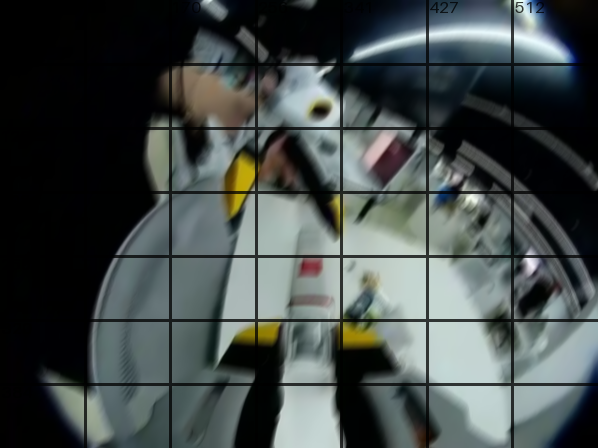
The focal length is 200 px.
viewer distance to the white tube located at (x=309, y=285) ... 12 centimeters
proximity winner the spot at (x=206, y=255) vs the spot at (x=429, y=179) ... the spot at (x=206, y=255)
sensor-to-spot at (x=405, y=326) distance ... 20 centimeters
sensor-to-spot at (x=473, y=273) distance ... 135 centimeters
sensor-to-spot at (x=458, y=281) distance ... 88 centimeters
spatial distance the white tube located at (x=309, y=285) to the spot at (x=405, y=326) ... 16 centimeters
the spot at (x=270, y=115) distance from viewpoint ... 18 centimeters
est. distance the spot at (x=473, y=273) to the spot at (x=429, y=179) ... 210 centimeters
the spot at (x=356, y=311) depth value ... 43 centimeters
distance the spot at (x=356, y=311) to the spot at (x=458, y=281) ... 87 centimeters
